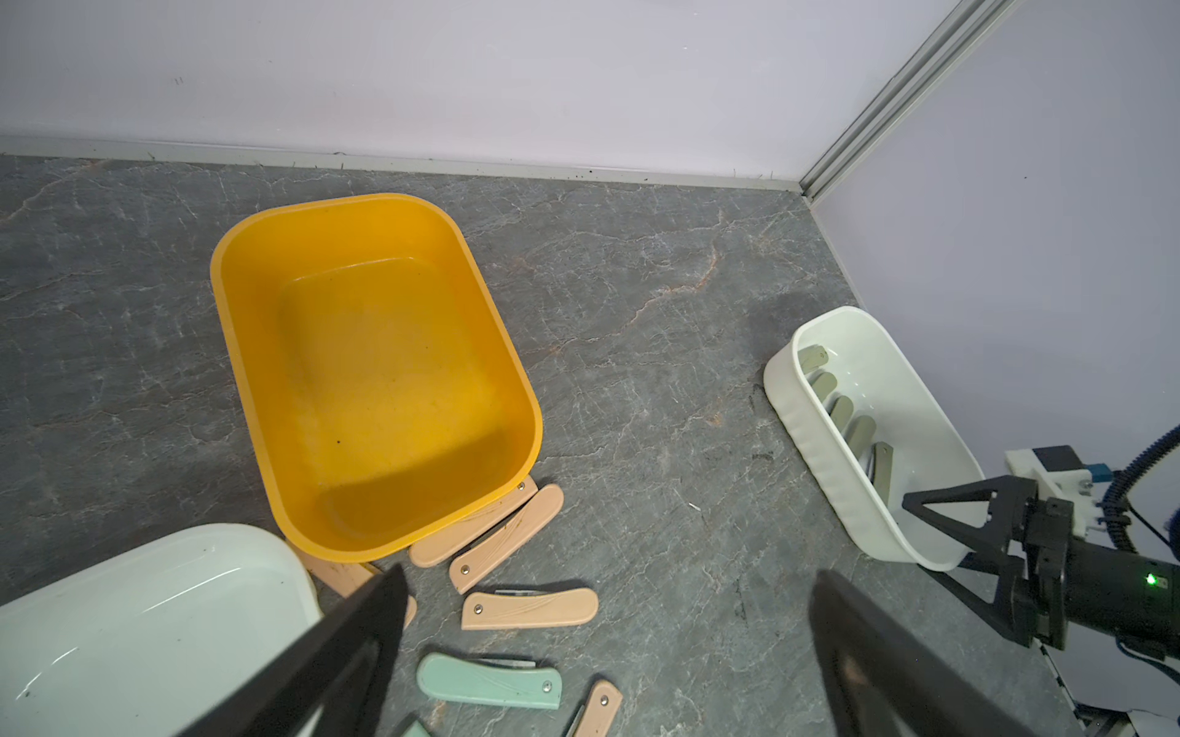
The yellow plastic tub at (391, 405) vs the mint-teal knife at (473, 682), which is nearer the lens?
mint-teal knife
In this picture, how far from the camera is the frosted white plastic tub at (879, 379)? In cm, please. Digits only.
48.3
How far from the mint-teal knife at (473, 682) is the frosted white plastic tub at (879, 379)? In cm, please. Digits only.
49.6
